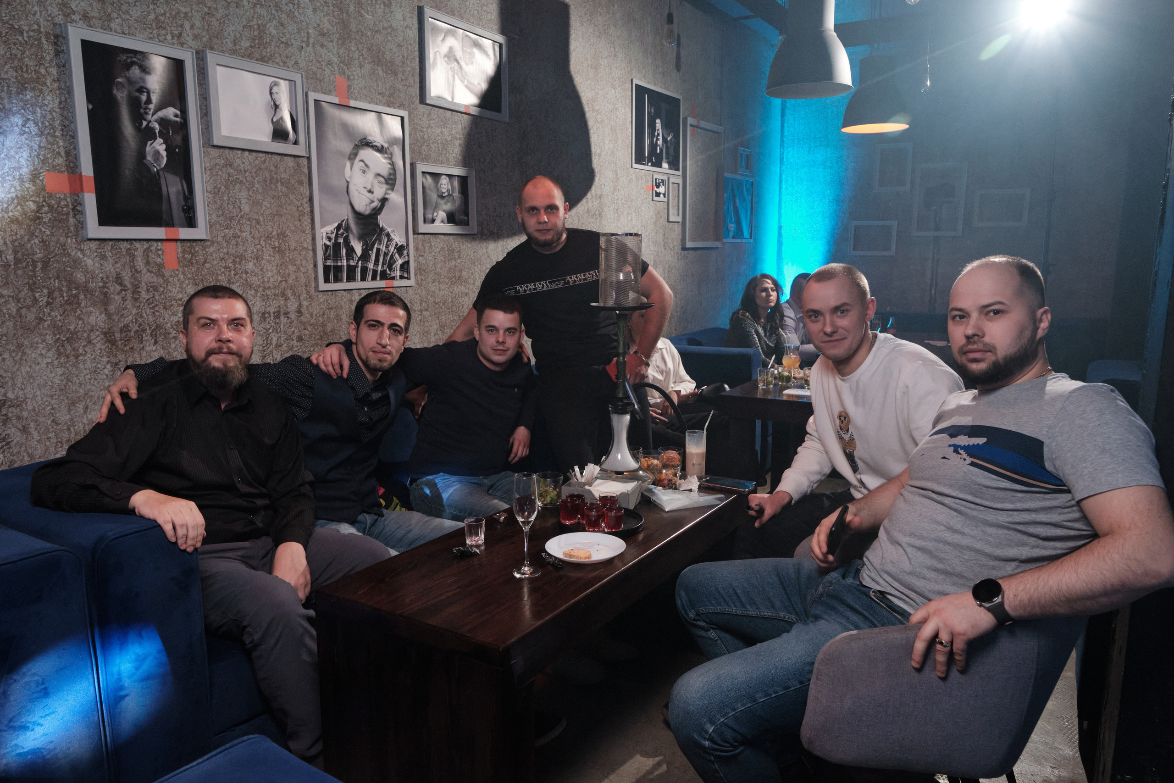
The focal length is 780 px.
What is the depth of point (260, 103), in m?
2.49
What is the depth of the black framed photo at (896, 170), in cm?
605.5
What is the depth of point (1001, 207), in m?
5.69
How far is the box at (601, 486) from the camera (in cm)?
220.5
